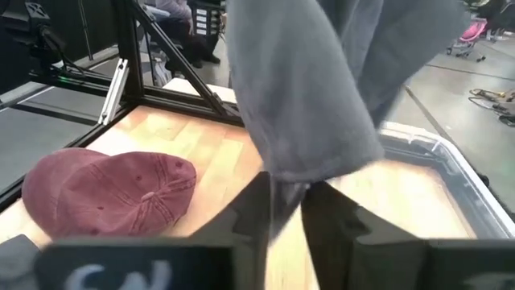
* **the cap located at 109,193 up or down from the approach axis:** down
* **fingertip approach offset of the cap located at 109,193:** 22 centimetres
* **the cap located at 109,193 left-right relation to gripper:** left
